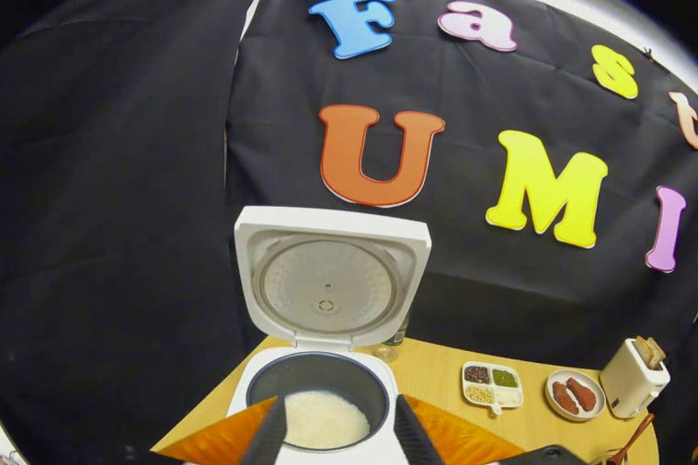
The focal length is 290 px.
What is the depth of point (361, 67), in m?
0.549
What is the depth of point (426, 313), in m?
0.749
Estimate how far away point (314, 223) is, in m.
0.311
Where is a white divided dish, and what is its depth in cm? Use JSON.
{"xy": [477, 391], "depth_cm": 52.2}
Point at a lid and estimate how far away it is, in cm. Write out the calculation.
Position in the image: (330, 262)
Edge pixels: (240, 271), (417, 287)
Size in pixels = √((417 − 240)² + (287 − 271)²) = 178 px
Physical size ≈ 22.3 cm
Distance = focal length × physical size / size in pixels = 290 × 22.3 / 178 = 36.3 cm
